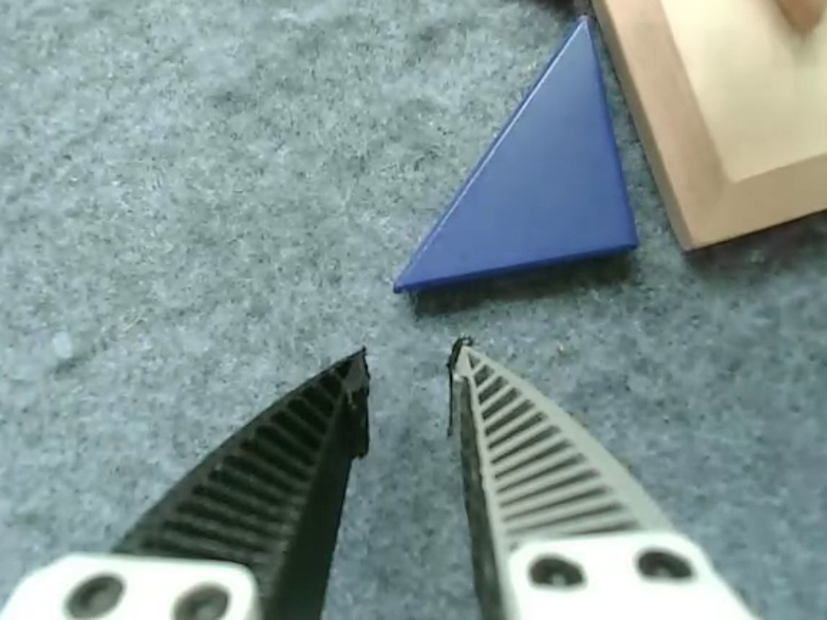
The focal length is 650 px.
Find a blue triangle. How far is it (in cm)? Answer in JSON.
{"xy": [542, 200], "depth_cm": 12.5}
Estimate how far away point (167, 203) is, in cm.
14.7
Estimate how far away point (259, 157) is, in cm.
14.4
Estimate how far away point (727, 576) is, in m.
0.124
